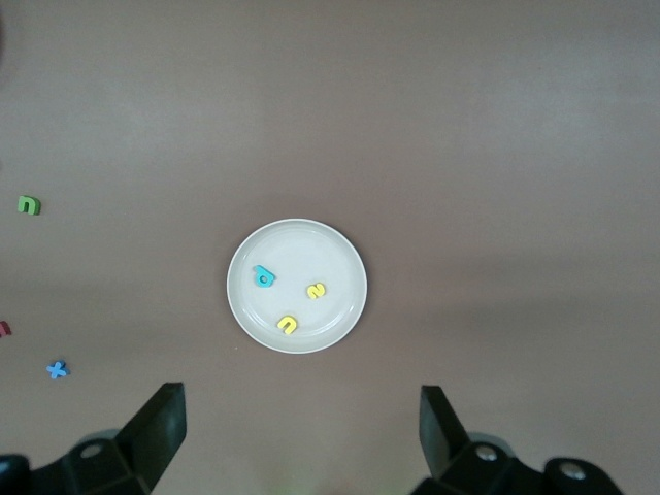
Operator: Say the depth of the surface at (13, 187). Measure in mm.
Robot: Approximately 563 mm
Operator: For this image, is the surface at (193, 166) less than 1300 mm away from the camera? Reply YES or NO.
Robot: YES
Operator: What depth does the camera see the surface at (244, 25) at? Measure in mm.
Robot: Approximately 522 mm
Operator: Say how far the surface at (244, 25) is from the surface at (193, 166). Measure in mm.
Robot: Approximately 199 mm
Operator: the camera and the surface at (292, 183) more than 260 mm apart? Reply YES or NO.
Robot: YES
